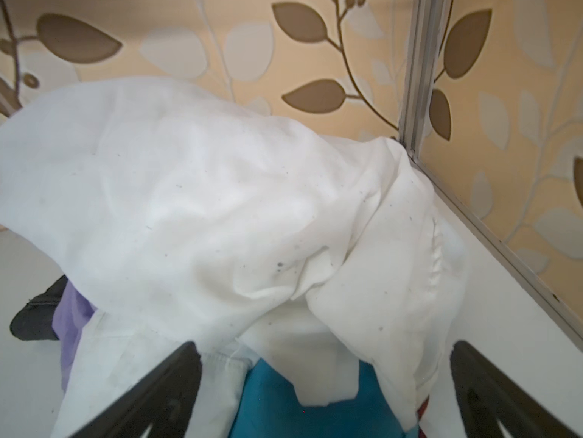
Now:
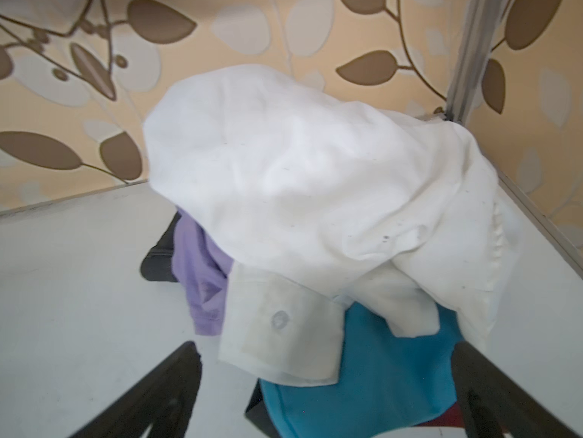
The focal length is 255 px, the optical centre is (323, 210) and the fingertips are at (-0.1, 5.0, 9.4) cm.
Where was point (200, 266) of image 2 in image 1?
[77, 317]
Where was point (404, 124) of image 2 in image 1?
[337, 142]
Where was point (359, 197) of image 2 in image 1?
[257, 216]
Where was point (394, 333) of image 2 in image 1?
[300, 401]
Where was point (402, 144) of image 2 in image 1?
[321, 155]
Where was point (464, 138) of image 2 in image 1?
[396, 152]
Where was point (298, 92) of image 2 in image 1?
[213, 104]
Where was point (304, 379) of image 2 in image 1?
out of view
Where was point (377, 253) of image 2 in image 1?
[279, 288]
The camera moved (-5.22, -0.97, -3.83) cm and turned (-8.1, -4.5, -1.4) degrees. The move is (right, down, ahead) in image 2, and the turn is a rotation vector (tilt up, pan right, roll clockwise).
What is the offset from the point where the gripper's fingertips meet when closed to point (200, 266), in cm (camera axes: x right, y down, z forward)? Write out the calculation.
Match in image 1: (77, 317)
Lens distortion: small
With the camera's turn undone = (77, 317) rotated by (8.1, 4.5, 1.4) degrees = (121, 266)
Disparity in x = 121 - 200 = -79 px
Pixels from centre = 121 - 323 = -202 px
Depth = (focal length × move right - pixels from centre × move ahead) / disparity = (255 × (-5.22) - (-202) × (-3.83)) / (-79) = (-1331.1 - 773.66) / (-79) = -2104.76 / (-79) = 26.6 cm
Right of the camera ≈ -12.8 cm
Down from the camera ≈ 5.5 cm
From the fingertips = (right, down, depth) - fingertips = (-12.8, 5.5, 26.6) - (-0.1, 5.0, 9.4) = (-12.7, 0.5, 17.2) cm
Between the fingers? no
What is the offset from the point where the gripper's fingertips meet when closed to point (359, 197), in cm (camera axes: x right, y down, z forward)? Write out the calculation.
Match in image 1: (257, 216)
Lens distortion: small
With the camera's turn undone = (257, 216) rotated by (8.1, 4.5, 1.4) degrees = (278, 179)
Disparity in x = 278 - 359 = -81 px
Pixels from centre = 278 - 323 = -45 px
Depth = (focal length × move right - pixels from centre × move ahead) / disparity = (255 × (-5.22) - (-45) × (-3.83)) / (-81) = (-1331.1 - 172.35) / (-81) = -1503.45 / (-81) = 18.6 cm
Right of the camera = (x - centre x) × depth / focal length = (359 - 323) × 18.6 / 255 = 2.6 cm
Down from the camera = (y - centre y) × depth / focal length = (197 - 210) × 18.6 / 255 = -0.9 cm
From the fingertips = (right, down, depth) - fingertips = (2.6, -0.9, 18.6) - (-0.1, 5.0, 9.4) = (2.7, -5.9, 9.2) cm
Between the fingers? no
